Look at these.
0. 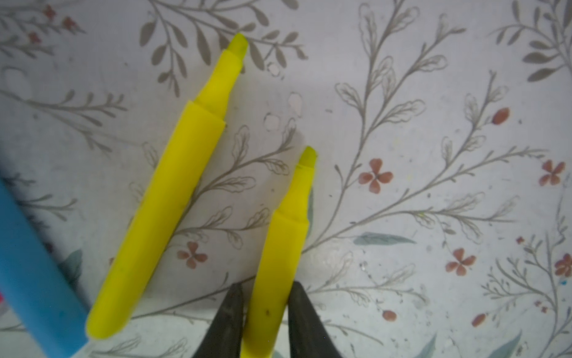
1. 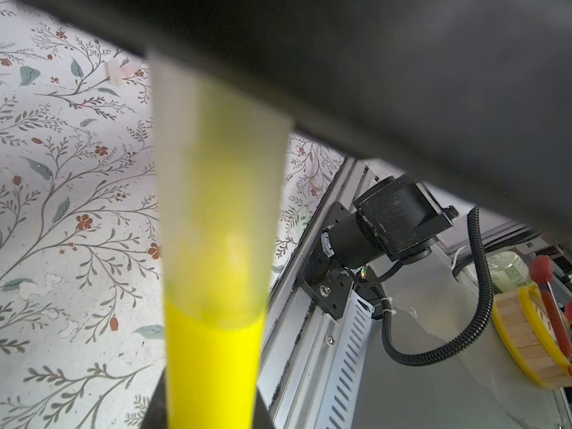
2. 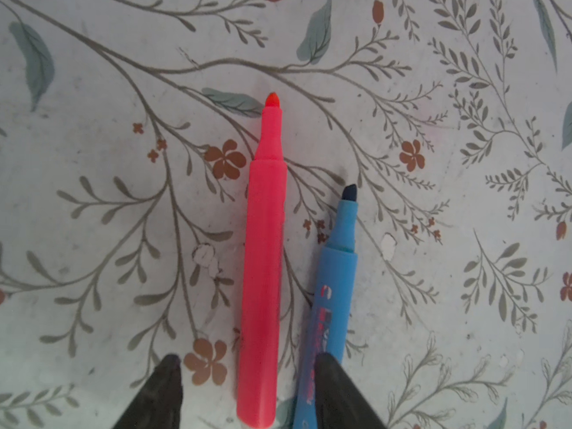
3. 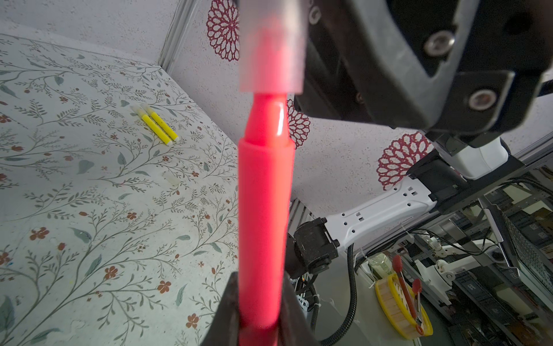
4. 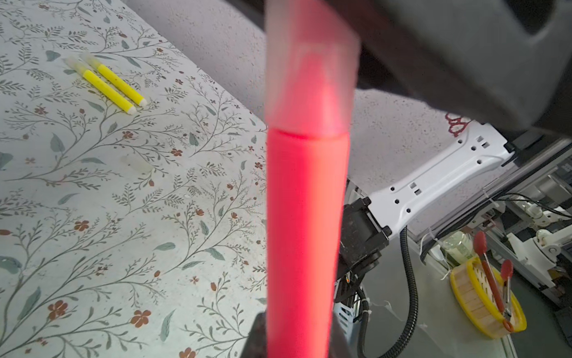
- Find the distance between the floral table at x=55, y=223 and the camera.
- It's about 12.8 inches away.
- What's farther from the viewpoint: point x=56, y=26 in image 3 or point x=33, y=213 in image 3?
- The farther one is point x=56, y=26 in image 3.
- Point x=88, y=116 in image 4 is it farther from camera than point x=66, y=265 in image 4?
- Yes.
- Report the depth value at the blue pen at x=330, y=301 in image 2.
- 4.8 inches from the camera.
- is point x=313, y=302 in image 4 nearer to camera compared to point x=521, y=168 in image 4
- Yes.
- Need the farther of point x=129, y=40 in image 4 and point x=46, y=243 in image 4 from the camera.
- It would be point x=129, y=40 in image 4.
